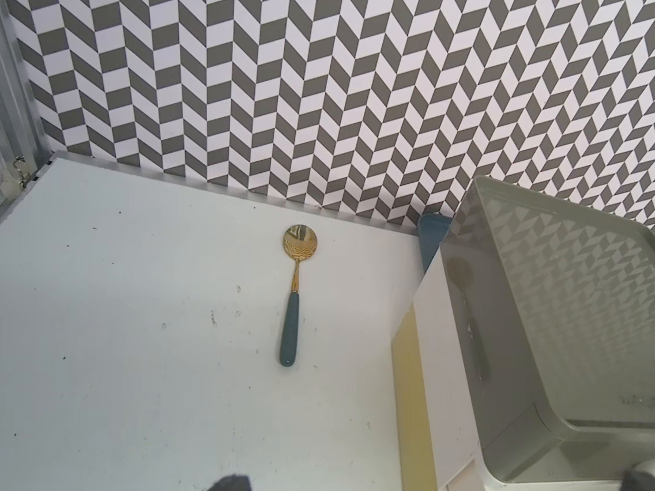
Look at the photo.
[INFO] the point at (547, 457) z distance from camera: 188 mm.
[INFO] depth at the point at (285, 310): 441 mm.
[INFO] depth reading for the point at (501, 178): 554 mm.
[INFO] sensor-to-point at (492, 105) distance: 486 mm.
[INFO] distance camera to the point at (229, 7): 440 mm.
[INFO] depth reading for the point at (203, 68): 482 mm.
[INFO] the point at (270, 295) z distance from camera: 461 mm.
